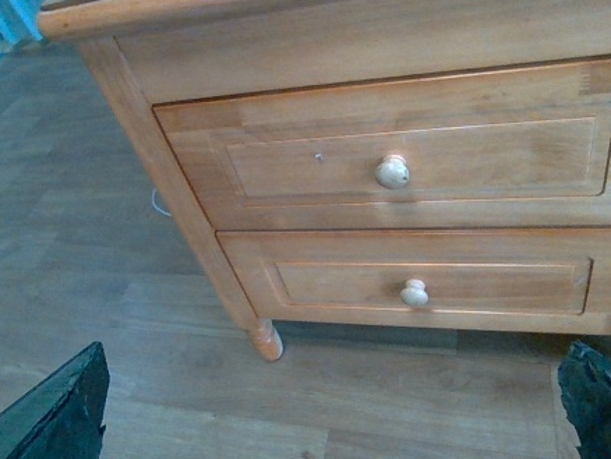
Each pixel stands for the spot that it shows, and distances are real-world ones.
Can you estimate how far the spot at pixel (360, 274) is from the spot at pixel (105, 335)? Reply in plain English. approx 49.8 cm
What's the depth to the spot at pixel (105, 335)? Reply in plain English. Depth: 85.9 cm.
Now find how far the spot at pixel (455, 16) is from the spot at pixel (142, 324). Reply in plain English. They're about 68.1 cm apart.
If I'm looking through this camera, how far away is the spot at pixel (564, 320)? Reply in plain English. It's roughly 53.9 cm from the lens.
Which has the lower depth value, the spot at pixel (142, 324) or the spot at pixel (455, 16)? Reply in plain English. Closer: the spot at pixel (455, 16)
In this picture, how far from the camera is the spot at pixel (360, 274)? Reply in plain English. That's 54.9 cm.
Find the depth of the spot at pixel (142, 112). Reply in plain English. Maybe 44.8 cm.
camera to the spot at pixel (343, 182) distance pls
Reply in plain English. It's about 46.0 cm away.
